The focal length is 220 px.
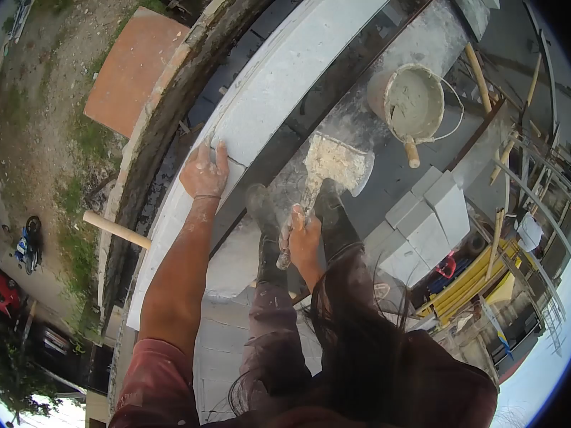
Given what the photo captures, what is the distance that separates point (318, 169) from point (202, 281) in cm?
27.8

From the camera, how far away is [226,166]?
1.413 feet

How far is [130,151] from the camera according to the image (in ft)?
4.712

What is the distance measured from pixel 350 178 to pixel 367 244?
92.2 centimetres

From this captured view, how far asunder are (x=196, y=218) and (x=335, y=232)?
461mm

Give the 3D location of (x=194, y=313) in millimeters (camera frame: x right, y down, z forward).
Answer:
(-131, 148, 280)

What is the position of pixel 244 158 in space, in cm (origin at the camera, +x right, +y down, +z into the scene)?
(-8.7, -11.8, 45.3)

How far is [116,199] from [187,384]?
216.5 cm

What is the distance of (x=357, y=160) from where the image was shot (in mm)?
345

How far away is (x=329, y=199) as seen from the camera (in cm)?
78.1

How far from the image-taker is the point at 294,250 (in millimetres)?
438

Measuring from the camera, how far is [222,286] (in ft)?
3.974

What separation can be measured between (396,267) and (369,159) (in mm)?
1004

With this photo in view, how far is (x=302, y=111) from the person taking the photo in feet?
8.144

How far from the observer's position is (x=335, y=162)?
1.210 feet

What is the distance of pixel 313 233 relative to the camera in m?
0.435

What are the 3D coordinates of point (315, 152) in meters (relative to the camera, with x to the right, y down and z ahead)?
(0.056, -0.110, 0.382)

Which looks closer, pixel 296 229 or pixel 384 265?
pixel 296 229

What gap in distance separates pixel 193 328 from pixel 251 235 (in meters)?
0.759
